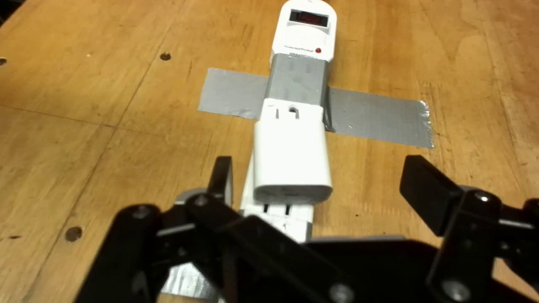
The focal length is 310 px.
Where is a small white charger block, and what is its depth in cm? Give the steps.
Pixel: (292, 176)
Opposite edges: (253, 151), (326, 151)
Apparent size = 326 - 253 = 73 px
Real size ~ 4.3 cm
Distance = focal length * real size / apparent size = 310 * 4.3 / 73 = 18.3 cm
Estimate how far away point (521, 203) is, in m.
0.224
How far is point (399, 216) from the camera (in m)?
0.212
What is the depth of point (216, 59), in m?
0.275
